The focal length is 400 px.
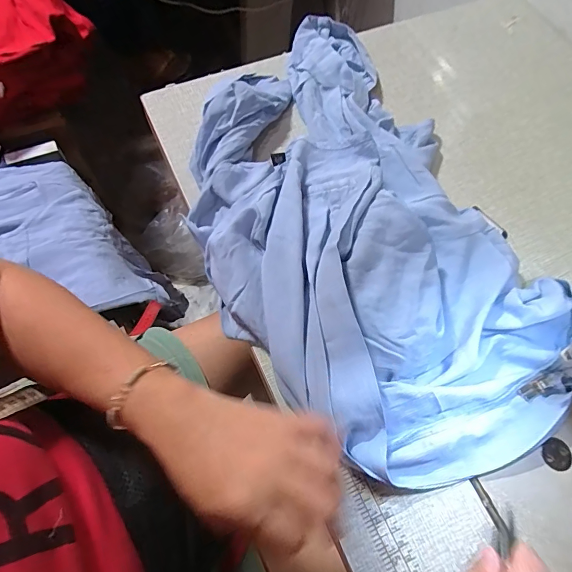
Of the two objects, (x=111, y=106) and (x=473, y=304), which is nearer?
(x=473, y=304)

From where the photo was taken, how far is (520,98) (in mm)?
484

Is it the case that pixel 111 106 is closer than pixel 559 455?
No

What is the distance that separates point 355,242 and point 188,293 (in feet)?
2.854

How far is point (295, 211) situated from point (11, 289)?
241 mm

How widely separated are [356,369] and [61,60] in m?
0.781

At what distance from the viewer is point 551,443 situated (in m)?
0.331

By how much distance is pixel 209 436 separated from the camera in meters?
0.256

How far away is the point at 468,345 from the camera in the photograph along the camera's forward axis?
0.329m

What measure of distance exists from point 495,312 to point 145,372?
291mm

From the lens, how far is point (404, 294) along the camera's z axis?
322 mm

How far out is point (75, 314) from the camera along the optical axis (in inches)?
12.38

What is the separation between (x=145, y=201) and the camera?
1.089m

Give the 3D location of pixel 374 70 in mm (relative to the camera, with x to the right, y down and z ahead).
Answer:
(104, -256, 473)

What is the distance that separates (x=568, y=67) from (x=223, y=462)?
0.613m

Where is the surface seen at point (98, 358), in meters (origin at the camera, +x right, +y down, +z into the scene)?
(-0.141, 0.055, 0.291)

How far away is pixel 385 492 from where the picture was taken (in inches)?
12.14

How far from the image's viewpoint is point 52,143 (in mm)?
745

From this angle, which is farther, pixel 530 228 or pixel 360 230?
pixel 530 228

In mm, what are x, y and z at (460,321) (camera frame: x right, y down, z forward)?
(149, 30, 346)

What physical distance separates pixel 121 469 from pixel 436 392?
0.864ft

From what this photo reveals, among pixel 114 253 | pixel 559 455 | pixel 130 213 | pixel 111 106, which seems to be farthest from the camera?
pixel 111 106

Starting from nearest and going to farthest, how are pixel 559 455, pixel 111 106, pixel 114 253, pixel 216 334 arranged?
pixel 559 455 → pixel 216 334 → pixel 114 253 → pixel 111 106
